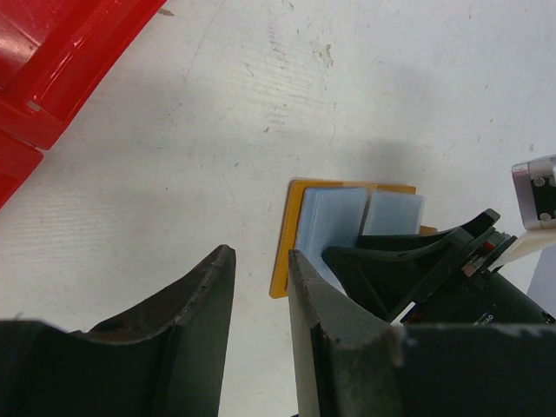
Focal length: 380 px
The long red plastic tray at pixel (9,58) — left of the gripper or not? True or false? True.
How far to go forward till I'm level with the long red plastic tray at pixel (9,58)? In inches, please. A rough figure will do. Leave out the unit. 3
